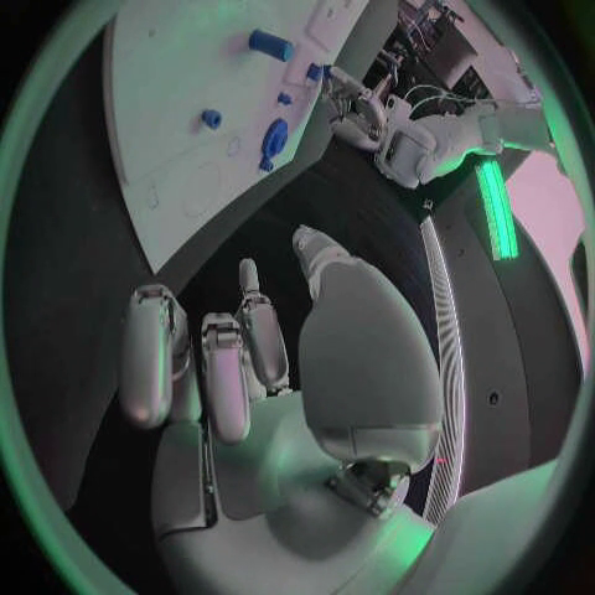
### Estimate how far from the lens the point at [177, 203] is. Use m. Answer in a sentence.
The point at [177, 203] has a depth from the camera of 0.149 m.

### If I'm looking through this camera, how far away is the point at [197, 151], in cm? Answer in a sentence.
The point at [197, 151] has a depth from the camera of 12.9 cm.

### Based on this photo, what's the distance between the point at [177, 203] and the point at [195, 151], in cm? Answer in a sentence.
The actual distance between the point at [177, 203] and the point at [195, 151] is close to 5.0 cm.

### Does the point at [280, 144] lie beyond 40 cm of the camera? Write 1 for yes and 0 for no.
0

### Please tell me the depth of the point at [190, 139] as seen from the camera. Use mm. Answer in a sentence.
Looking through the camera, the point at [190, 139] is about 110 mm away.

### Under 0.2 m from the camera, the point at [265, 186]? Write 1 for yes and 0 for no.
0

